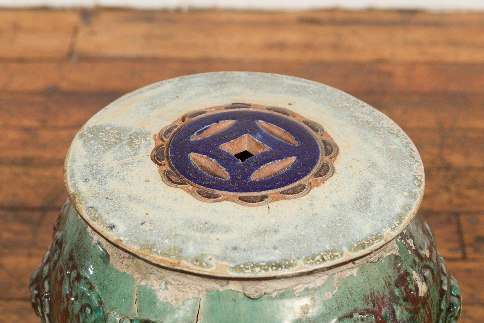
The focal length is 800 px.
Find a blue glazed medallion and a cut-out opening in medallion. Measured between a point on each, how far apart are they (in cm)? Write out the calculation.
Blue glazed medallion: at (254, 161), depth ≈ 62.2 cm
Cut-out opening in medallion: at (244, 147), depth ≈ 66.2 cm
Offset in the image plane ≈ 1.4 cm
Depth offset = 66.2 − 62.2 = 4.0 cm
Total distance = √(offset in the image plane² + depth offset²) = √(1.4² + 4.0²) = 4.2 cm
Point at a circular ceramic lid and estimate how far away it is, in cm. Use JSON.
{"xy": [243, 176], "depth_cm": 60.5}
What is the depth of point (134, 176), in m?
0.601
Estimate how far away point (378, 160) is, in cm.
62.1
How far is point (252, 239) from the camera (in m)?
0.551
